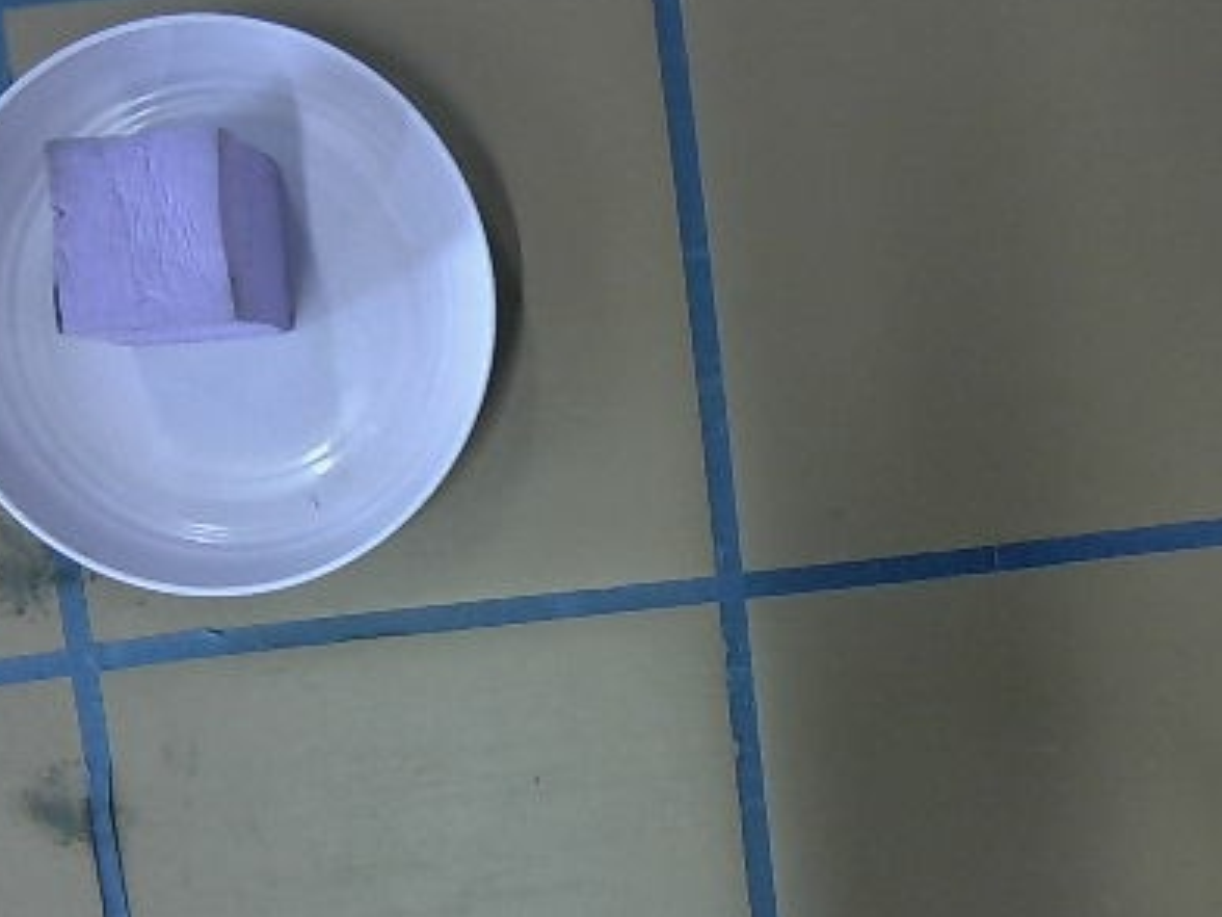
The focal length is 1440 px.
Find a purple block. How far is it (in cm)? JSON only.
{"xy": [163, 238], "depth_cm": 45.2}
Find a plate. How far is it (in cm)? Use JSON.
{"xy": [300, 450], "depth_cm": 51.8}
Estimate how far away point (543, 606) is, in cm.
52.8
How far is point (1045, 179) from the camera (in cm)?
51.7
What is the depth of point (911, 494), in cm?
52.5
